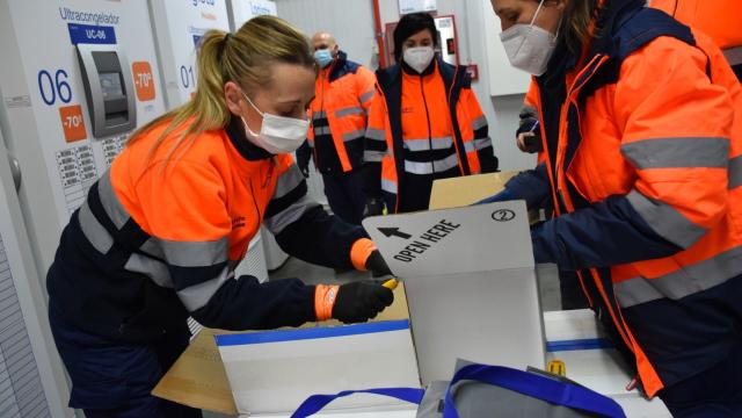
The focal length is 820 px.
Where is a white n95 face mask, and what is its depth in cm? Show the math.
Pixel: (277, 131)
Edges: (242, 122), (305, 138)
Apparent size = √((305 - 242)² + (138 - 122)²) = 65 px
Actual size ≈ 14.0 cm
Distance from the camera = focal length × actual size / apparent size = 820 × 14.0 / 65 = 176.6 cm
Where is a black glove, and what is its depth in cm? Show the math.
Pixel: (361, 301)
Edges: (333, 309), (392, 293)
Apparent size = √((392 - 333)² + (309 - 293)²) = 61 px
Actual size ≈ 12.2 cm
Distance from the camera = focal length × actual size / apparent size = 820 × 12.2 / 61 = 164.0 cm
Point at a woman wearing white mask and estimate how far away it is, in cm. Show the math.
Pixel: (422, 124)
Edges: (410, 210), (431, 17)
Apparent size = √((431 - 410)² + (210 - 17)²) = 194 px
Actual size ≈ 80.0 cm
Distance from the camera = focal length × actual size / apparent size = 820 × 80.0 / 194 = 338.1 cm
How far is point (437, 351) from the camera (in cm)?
165.7
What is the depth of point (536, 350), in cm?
161.4
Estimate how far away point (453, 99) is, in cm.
334.4
